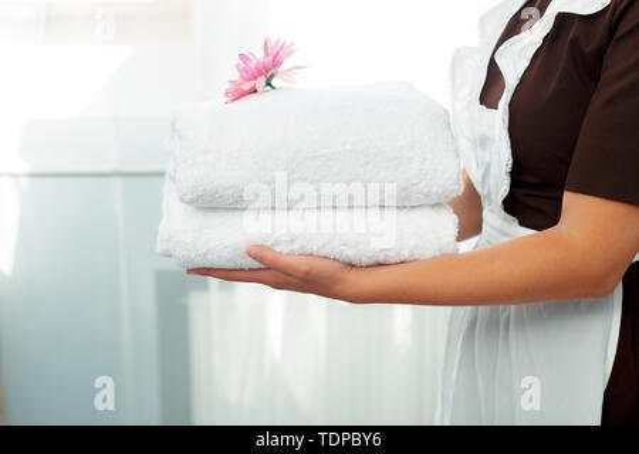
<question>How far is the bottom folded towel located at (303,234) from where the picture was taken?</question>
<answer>893 mm</answer>
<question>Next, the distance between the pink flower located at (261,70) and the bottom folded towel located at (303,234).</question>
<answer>205 mm</answer>
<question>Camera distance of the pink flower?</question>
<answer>974 mm</answer>
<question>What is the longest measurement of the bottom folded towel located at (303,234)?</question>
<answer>306 mm</answer>
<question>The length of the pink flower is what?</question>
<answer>93 mm</answer>
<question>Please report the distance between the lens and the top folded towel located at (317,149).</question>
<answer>875 mm</answer>
